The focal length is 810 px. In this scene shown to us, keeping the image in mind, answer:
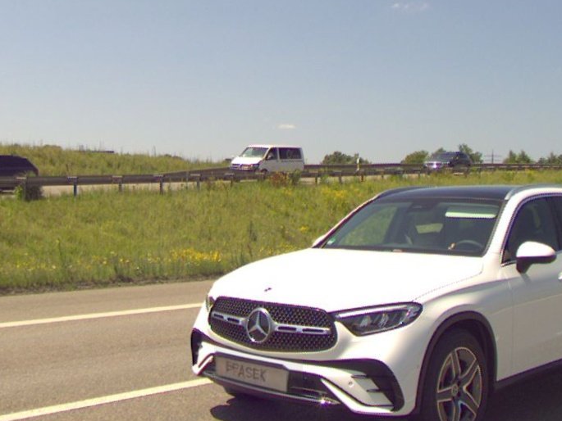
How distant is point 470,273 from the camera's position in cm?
550

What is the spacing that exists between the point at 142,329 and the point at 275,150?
3418 cm

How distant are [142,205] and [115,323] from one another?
15608 millimetres

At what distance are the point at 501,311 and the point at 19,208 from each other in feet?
62.1

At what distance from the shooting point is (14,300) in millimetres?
11927

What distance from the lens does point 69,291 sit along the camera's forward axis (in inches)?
526

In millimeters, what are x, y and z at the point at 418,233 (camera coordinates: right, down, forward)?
(1225, 198, 7800)

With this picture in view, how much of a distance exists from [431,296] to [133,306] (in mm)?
7078

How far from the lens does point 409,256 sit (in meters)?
5.86

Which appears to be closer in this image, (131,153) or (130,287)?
(130,287)

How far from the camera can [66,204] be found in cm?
2403

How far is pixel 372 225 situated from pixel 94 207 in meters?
18.4

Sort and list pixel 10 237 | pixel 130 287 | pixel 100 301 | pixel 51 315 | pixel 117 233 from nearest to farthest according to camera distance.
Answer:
pixel 51 315
pixel 100 301
pixel 130 287
pixel 10 237
pixel 117 233

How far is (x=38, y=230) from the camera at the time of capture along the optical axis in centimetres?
2050

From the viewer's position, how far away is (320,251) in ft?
21.6

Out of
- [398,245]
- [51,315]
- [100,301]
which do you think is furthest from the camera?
[100,301]

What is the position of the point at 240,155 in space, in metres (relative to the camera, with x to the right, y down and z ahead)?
(-2.20, -2.81, 42.74)

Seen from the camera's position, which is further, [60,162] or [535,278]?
[60,162]

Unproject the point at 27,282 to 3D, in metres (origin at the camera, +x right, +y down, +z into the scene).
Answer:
(-4.43, 1.23, 13.75)

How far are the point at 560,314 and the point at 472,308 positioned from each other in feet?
4.11

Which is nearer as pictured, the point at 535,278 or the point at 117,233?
the point at 535,278

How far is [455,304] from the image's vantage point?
5.08 meters

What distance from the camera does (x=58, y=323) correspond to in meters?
9.81
